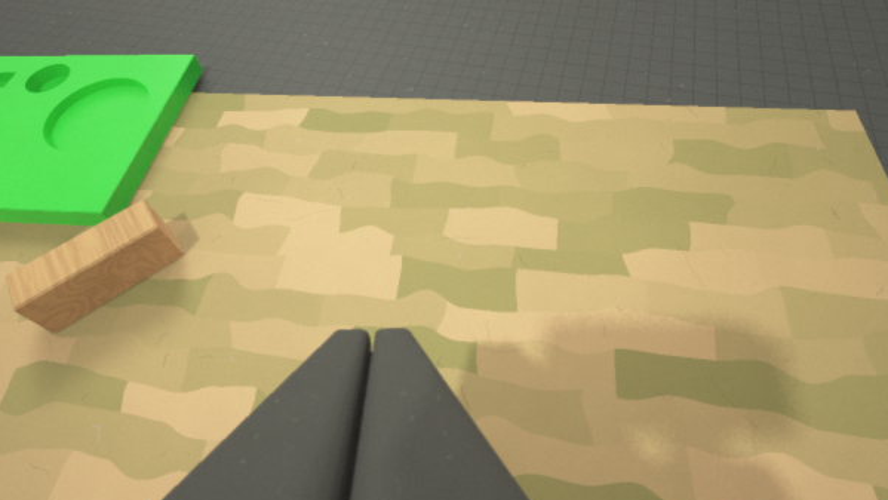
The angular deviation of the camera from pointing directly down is 31°.
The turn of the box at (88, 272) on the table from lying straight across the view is 38°.
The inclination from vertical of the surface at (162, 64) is 90°.
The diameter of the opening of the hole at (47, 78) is 1 inch.
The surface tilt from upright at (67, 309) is 0°.
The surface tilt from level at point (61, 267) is 0°.
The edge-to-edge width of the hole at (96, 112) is 2 inches.
